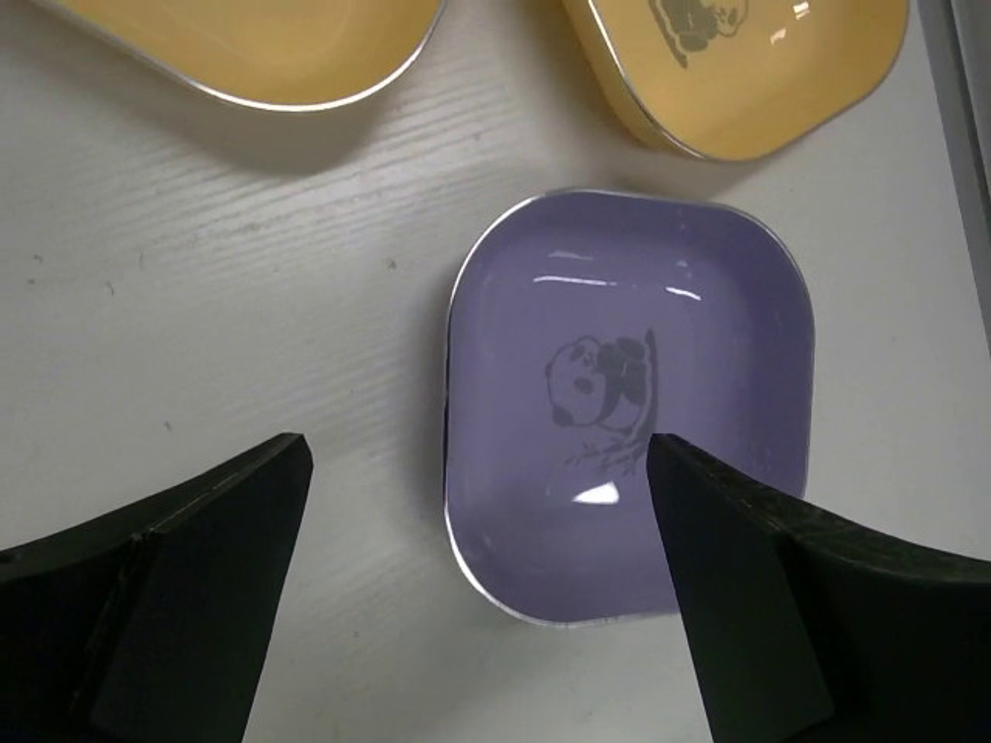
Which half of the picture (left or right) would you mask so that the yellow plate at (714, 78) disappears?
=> right
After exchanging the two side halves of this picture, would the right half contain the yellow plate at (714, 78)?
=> no
